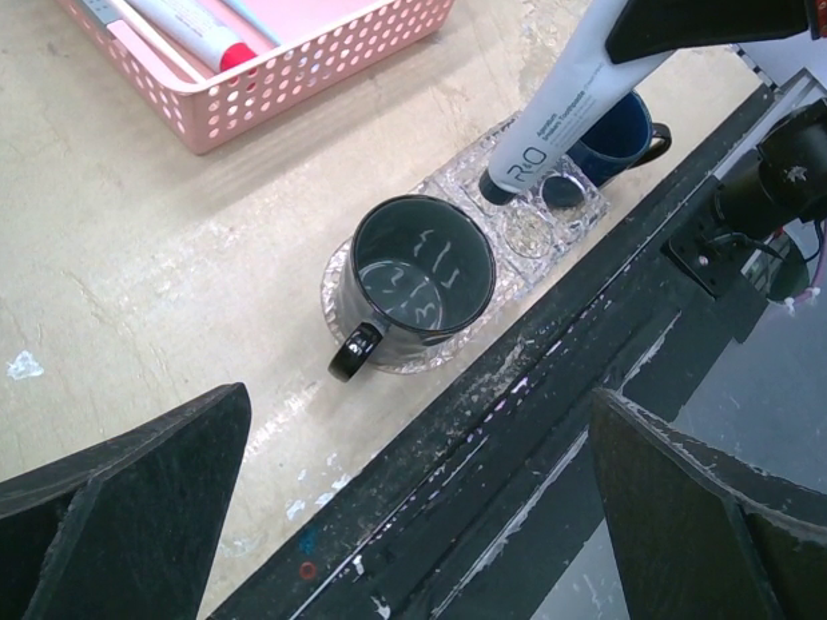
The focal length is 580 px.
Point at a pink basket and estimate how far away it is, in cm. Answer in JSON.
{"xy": [207, 111], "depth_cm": 37.4}
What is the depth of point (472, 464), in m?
0.40
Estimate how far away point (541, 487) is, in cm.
40.7
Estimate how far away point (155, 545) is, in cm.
9.9
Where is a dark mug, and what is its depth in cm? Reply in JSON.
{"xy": [420, 275], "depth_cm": 42.2}
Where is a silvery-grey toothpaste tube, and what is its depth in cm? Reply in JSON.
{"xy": [585, 86], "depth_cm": 28.1}
